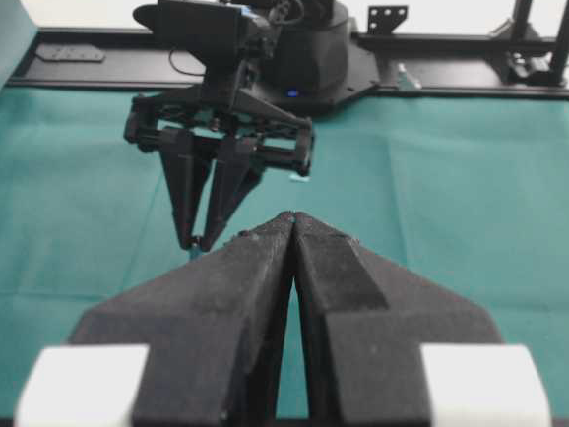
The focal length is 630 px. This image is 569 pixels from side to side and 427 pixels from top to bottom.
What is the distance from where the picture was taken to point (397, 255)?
550 millimetres

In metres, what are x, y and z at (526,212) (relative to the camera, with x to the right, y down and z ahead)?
(0.234, -0.001, 0.605)

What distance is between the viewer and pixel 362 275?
0.243ft

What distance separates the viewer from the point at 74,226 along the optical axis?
1.859 feet

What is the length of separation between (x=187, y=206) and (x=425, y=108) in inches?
16.31

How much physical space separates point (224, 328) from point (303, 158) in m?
0.370

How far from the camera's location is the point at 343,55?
0.768m

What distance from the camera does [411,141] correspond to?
0.698 meters

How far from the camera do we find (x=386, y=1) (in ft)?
2.786

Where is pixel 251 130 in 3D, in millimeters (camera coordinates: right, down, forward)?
(-23, -59, 444)

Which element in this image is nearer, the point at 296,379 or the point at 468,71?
the point at 296,379

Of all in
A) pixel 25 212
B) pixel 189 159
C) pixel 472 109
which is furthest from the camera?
pixel 472 109

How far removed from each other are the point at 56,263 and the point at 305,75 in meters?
0.369

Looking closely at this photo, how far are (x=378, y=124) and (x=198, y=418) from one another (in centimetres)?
69.5

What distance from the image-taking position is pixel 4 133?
67.8 cm

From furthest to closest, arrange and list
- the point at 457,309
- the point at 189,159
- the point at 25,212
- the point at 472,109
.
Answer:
the point at 472,109 → the point at 25,212 → the point at 189,159 → the point at 457,309

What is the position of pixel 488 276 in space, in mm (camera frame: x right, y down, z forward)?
(174, 54, 535)

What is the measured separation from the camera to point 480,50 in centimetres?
89.6

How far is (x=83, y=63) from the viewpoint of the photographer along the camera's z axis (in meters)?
0.823

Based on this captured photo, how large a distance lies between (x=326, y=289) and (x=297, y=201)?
0.541m

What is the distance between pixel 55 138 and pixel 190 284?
657 mm

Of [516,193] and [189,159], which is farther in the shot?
[516,193]
